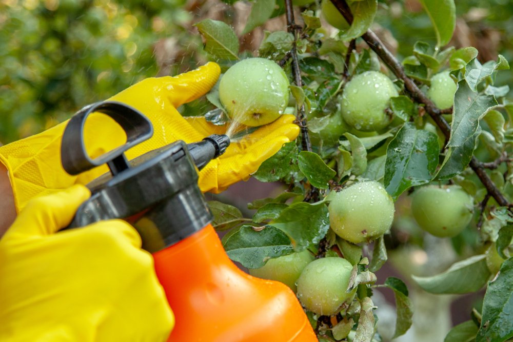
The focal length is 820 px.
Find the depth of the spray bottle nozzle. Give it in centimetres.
~63.7 centimeters
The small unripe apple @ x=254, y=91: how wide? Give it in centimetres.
~6.1 centimeters
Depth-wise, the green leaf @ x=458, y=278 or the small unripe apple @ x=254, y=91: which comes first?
the small unripe apple
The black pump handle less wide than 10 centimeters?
yes
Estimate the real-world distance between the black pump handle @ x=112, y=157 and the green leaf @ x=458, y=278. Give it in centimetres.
~42.9 centimeters
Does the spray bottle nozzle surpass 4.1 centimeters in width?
no
